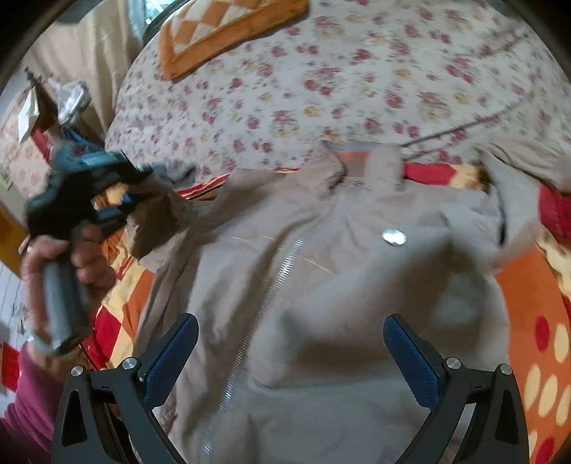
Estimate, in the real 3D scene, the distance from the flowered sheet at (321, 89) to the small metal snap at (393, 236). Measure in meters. roughly 0.306 m
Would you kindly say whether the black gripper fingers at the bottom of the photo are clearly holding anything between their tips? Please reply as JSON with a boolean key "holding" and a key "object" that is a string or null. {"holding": false, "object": null}
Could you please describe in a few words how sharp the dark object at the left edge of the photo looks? Blurry, with motion blur
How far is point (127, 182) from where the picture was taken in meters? roughly 0.175 m
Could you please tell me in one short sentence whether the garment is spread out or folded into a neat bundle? The garment is spread out.
